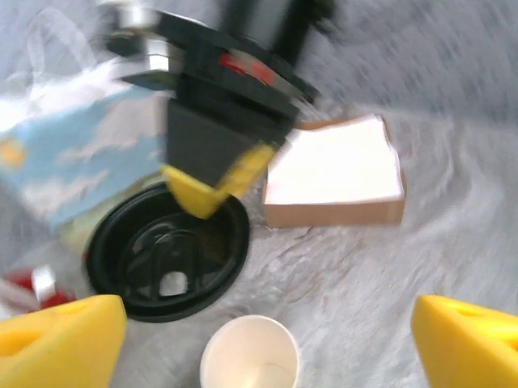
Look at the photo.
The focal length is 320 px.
[request] Taking x as the pixel column, increasing rightward, which object would argmin over x return: the cup or the lid?
[reply] the lid
[request] Splitting the image with a vertical line between the lid and the cup, is the cup in the right or left part?
[reply] right
[request] In a depth map from this camera where larger values mean farther, would the cup have a larger value than the lid?
[reply] yes
[request] Stretching a string straight from the camera to each, which of the cup or the lid needs less string?
[reply] the lid
